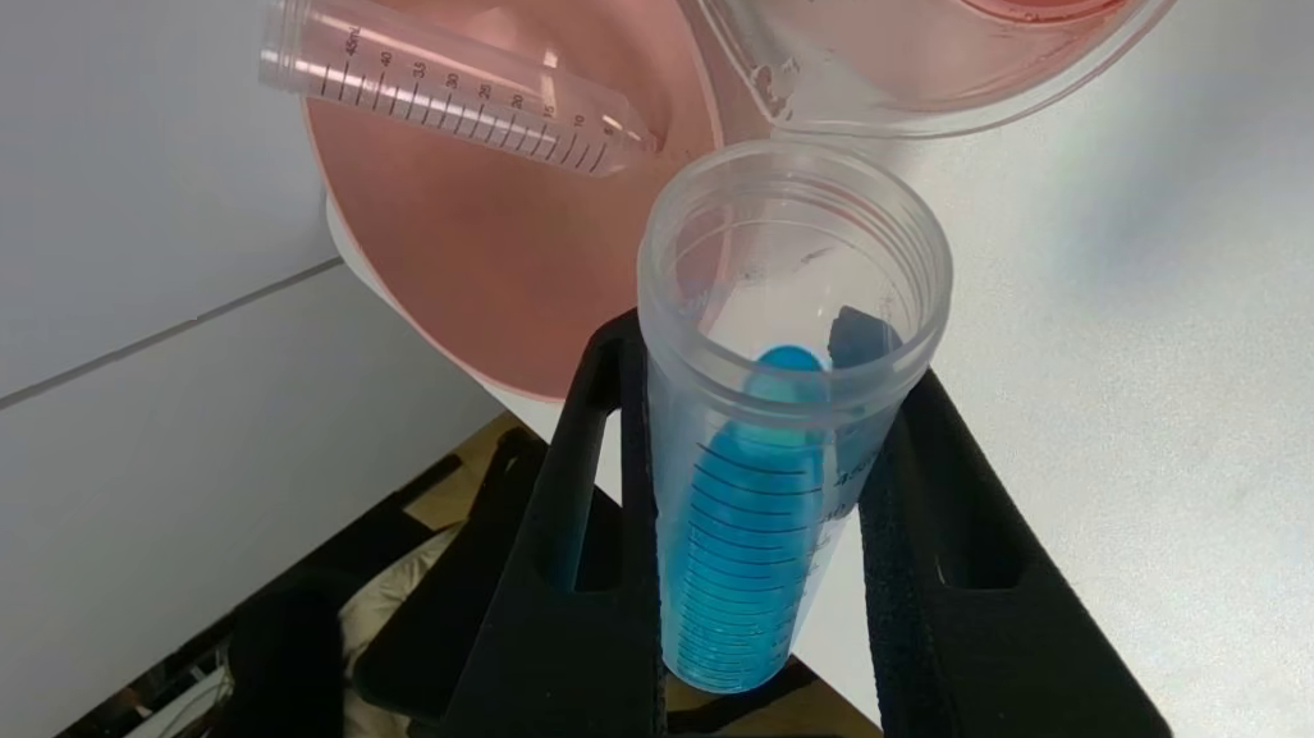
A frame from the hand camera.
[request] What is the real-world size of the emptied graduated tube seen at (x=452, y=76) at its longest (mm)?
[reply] about 113 millimetres
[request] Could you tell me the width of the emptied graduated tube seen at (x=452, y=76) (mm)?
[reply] about 27 millimetres
